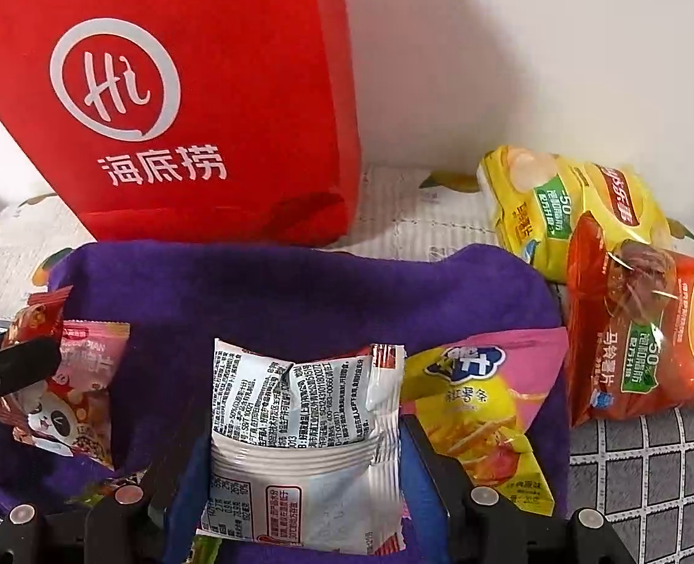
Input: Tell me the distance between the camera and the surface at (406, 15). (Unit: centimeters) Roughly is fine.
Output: about 22 centimeters
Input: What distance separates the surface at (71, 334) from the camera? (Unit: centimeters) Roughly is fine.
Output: about 19 centimeters
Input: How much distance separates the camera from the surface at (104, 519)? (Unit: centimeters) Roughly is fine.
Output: about 5 centimeters
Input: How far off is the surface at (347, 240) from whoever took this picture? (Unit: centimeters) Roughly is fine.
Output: about 28 centimeters
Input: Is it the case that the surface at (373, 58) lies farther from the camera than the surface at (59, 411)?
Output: yep
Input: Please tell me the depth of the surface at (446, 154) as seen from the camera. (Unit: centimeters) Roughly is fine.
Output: about 32 centimeters
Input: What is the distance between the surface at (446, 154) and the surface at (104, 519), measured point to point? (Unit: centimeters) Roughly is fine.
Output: about 34 centimeters
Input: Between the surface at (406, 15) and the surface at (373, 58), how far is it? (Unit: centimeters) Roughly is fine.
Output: about 5 centimeters
